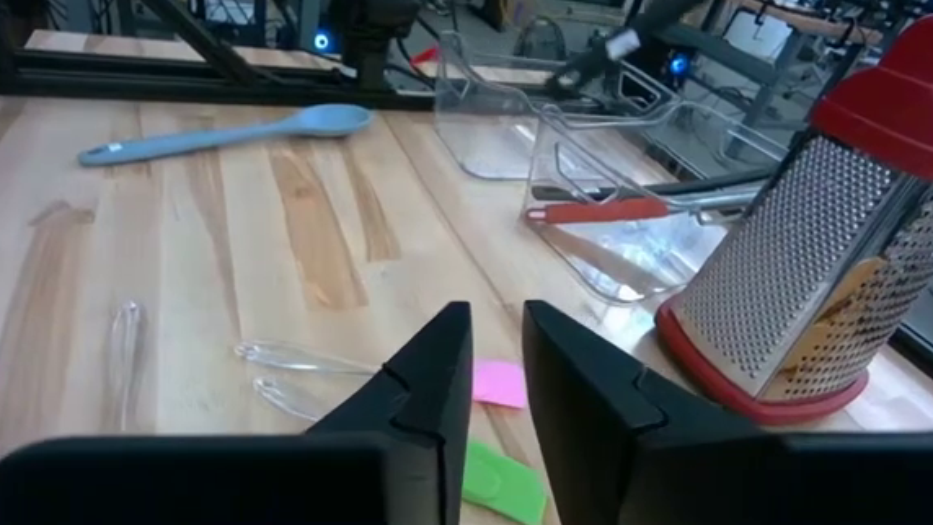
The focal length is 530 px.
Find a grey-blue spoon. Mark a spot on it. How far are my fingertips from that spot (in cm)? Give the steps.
Where the fingertips would meet: at (511, 330), depth ~ 10.9 cm
Grey-blue spoon: at (325, 119), depth ~ 56.3 cm
Forward = object depth - fingertip depth = 56.3 - 10.9 = 45.4 cm
Right of the fingertips ~ -15.3 cm
Down from the fingertips ~ -14.5 cm
Distance = sqrt(forward**2 + right**2 + down**2) = sqrt(45.4**2 + (-15.3)**2 + (-14.5)**2) = 50.1 cm
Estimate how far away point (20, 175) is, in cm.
40.8
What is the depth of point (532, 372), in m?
0.098
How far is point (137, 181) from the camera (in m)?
0.433
